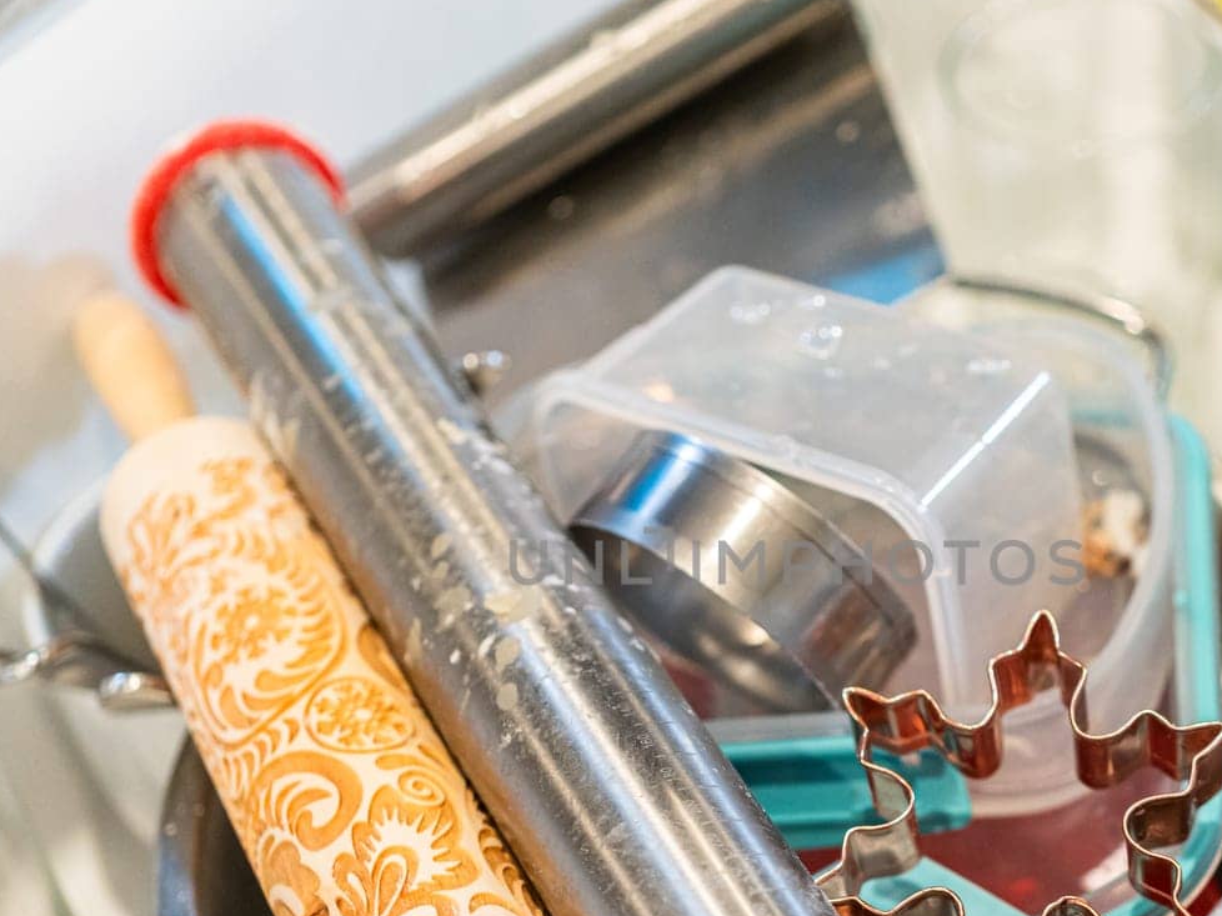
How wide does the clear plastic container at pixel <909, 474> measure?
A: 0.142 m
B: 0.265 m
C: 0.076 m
A: 0.142 m
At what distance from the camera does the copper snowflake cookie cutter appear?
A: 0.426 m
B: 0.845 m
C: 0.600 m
C: 0.600 m
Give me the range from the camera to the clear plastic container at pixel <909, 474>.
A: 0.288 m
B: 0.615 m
B: 0.615 m
